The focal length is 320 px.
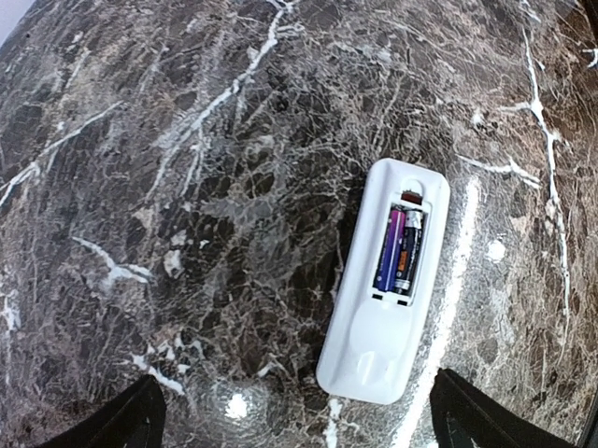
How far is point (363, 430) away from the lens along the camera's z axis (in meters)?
0.157

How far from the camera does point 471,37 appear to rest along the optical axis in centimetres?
20.8

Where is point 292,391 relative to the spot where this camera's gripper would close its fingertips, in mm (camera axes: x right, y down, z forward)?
(-2, 40, 72)

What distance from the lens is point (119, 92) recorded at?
8.29 inches

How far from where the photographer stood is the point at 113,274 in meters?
0.182

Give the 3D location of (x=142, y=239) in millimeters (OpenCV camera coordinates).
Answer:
(-93, 9, 186)

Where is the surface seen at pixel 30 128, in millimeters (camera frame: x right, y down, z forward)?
(-234, -87, 212)

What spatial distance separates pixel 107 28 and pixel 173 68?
0.110 m

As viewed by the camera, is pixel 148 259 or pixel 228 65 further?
pixel 228 65

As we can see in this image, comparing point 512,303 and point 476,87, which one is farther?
point 476,87

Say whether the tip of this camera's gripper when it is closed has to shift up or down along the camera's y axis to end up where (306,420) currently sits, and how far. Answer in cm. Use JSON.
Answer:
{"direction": "down", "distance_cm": 5.8}

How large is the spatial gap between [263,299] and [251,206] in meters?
0.054

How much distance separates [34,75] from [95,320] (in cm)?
25.7

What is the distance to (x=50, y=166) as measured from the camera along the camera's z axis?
0.662 ft

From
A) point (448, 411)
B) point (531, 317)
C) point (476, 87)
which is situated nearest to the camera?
point (448, 411)

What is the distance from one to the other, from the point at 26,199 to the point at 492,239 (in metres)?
0.344

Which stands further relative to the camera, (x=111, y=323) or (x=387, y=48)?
(x=387, y=48)

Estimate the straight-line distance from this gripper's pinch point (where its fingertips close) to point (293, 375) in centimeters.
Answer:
8.0

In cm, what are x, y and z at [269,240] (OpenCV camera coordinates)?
(-1.2, 0.9, 18.2)

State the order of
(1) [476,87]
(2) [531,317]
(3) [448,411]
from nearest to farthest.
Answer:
(3) [448,411] < (2) [531,317] < (1) [476,87]

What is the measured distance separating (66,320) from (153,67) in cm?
19.8

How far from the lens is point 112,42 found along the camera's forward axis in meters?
0.224

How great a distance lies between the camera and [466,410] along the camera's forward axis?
0.222ft

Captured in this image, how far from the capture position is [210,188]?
0.624 feet

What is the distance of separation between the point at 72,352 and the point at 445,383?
0.221 metres

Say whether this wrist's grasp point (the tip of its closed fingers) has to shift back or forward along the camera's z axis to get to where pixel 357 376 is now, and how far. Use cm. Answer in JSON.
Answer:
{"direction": "forward", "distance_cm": 5.4}

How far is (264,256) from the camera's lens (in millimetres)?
181
